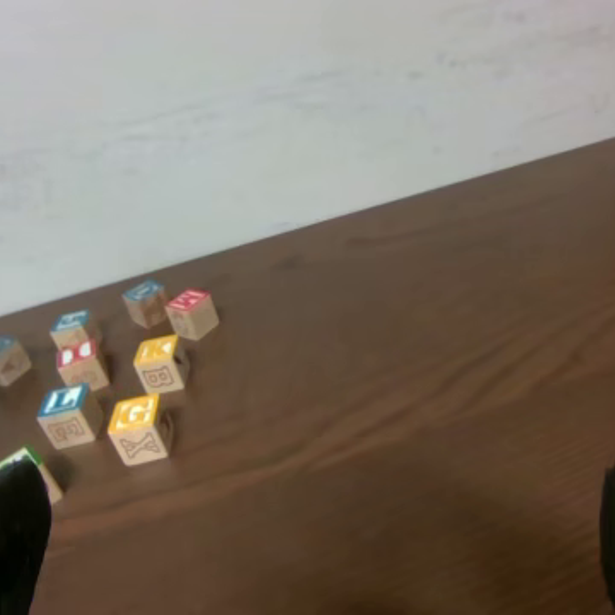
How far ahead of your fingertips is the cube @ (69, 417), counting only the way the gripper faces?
Approx. 23.3 cm.
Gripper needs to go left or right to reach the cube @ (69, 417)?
The answer is left.
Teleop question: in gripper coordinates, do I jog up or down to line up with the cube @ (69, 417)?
The gripper should go down.
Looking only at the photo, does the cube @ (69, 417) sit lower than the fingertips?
No.
